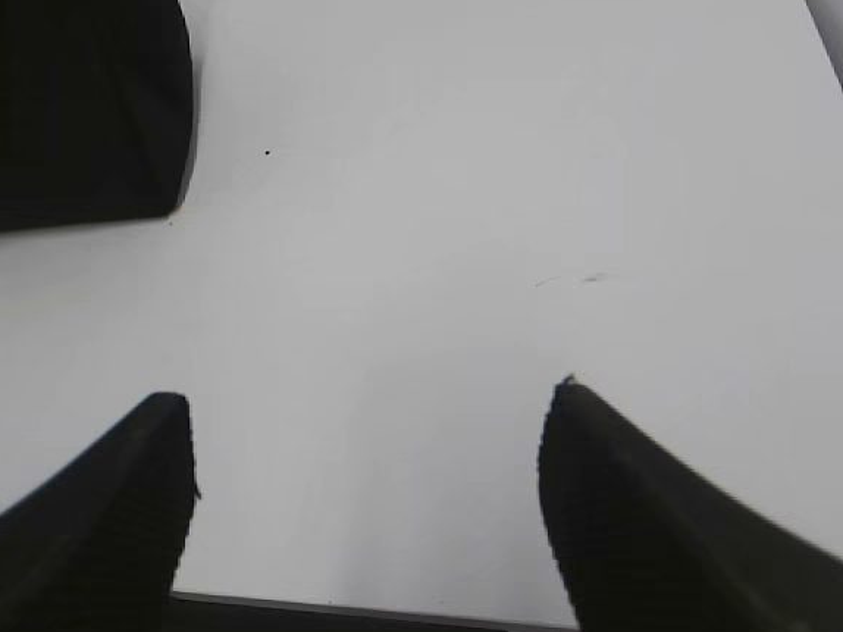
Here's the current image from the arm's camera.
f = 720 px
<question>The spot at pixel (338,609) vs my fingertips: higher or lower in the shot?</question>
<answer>Lower.</answer>
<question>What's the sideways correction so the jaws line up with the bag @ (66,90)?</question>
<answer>Left: 151mm.</answer>
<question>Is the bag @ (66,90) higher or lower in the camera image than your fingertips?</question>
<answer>Higher.</answer>
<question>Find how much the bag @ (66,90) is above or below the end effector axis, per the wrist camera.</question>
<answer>Up: 15mm.</answer>
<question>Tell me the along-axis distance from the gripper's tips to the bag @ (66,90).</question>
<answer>292mm.</answer>
